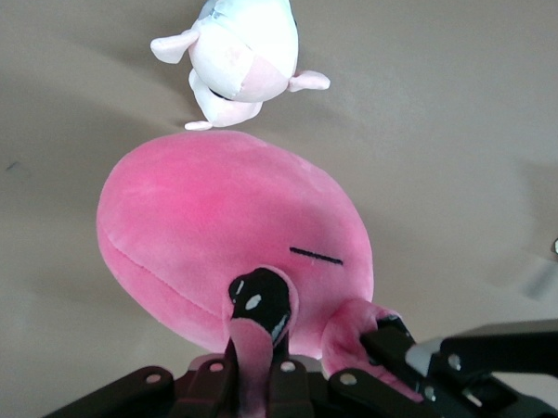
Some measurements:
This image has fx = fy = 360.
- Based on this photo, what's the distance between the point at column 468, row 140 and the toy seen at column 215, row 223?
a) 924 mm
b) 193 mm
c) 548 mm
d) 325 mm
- c
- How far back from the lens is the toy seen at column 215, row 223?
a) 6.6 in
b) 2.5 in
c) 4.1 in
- a
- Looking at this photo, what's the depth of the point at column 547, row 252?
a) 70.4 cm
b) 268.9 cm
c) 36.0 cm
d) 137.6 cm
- a
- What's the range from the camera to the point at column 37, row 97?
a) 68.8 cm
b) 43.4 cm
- b
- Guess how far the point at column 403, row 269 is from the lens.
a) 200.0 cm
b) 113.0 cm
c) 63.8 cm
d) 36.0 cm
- c
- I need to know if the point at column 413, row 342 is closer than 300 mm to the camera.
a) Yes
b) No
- a
